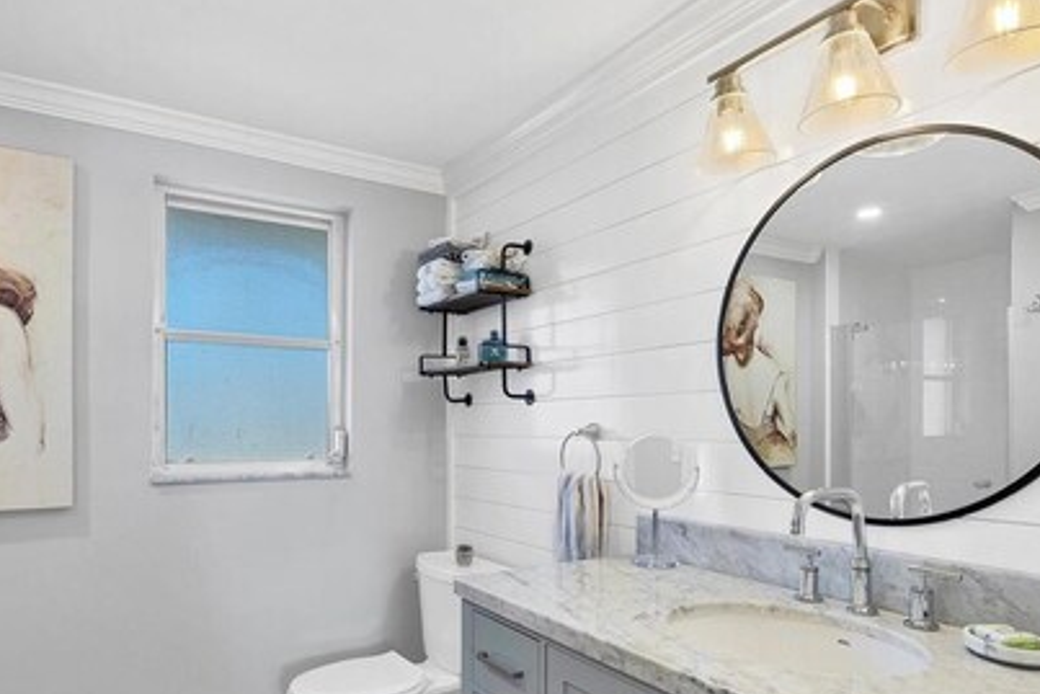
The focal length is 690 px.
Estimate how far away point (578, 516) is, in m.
2.05
